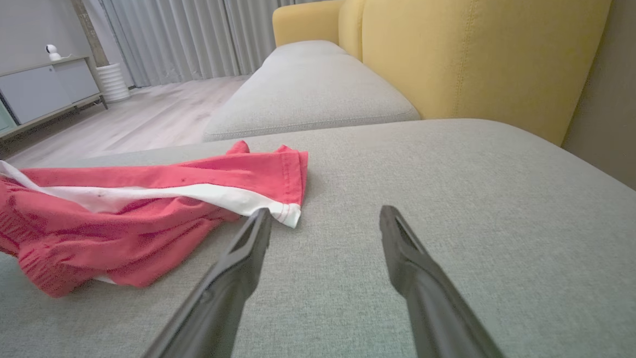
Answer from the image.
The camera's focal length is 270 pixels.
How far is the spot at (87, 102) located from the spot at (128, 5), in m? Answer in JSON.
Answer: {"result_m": 1.59}
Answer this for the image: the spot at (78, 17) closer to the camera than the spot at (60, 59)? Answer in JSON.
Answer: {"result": false}
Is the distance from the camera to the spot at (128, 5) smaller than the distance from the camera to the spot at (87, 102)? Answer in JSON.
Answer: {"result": false}
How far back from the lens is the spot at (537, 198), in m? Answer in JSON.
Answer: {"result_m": 0.25}
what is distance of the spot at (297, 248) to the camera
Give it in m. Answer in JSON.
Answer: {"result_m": 0.22}
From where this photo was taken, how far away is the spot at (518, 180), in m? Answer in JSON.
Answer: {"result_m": 0.28}
